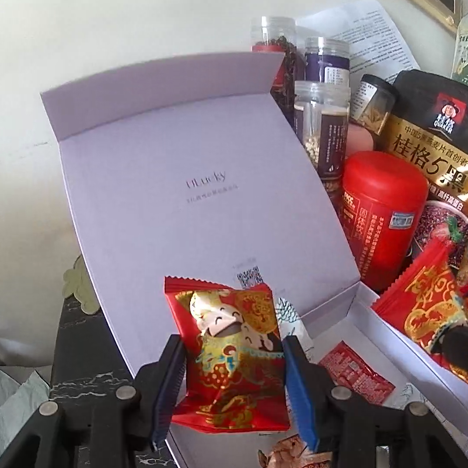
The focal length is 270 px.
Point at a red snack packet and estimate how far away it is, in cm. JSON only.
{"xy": [229, 329], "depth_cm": 10.3}
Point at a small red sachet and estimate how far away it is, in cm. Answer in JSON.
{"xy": [423, 303], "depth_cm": 10.5}
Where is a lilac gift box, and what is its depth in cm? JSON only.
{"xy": [188, 174], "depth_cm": 20.9}
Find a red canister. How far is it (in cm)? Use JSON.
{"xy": [386, 191], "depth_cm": 22.1}
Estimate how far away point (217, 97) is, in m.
0.231
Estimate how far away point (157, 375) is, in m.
0.086
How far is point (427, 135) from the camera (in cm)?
24.9
